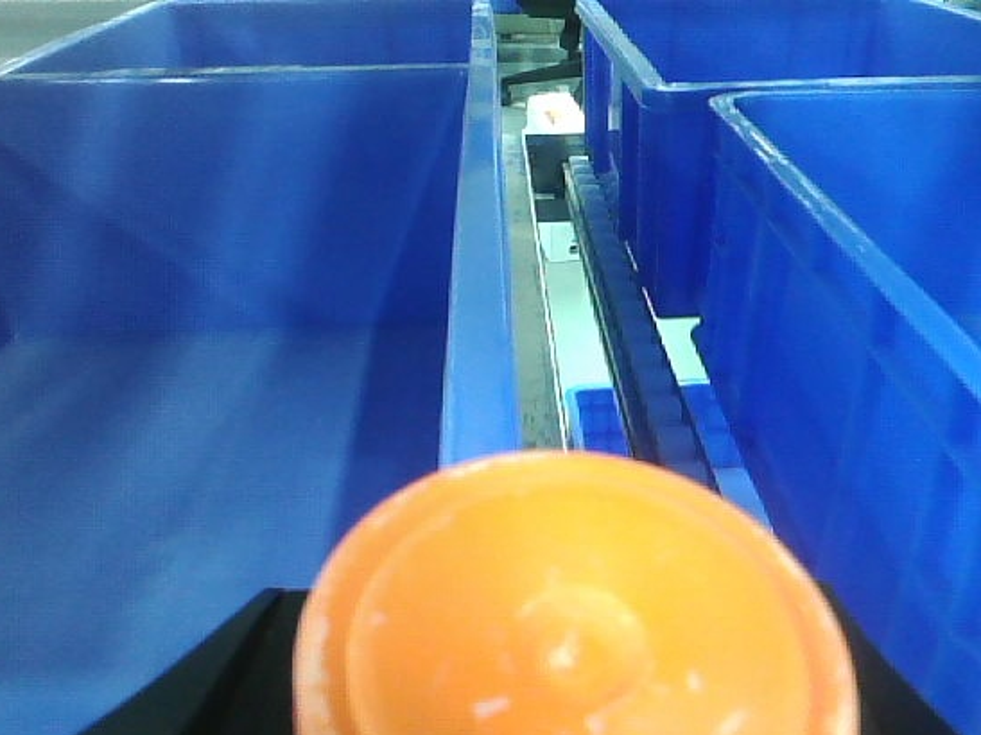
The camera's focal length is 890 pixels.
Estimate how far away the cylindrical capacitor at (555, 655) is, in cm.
8.2
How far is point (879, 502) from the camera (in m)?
0.318
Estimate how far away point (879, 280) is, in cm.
30.9
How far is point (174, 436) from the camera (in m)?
0.502
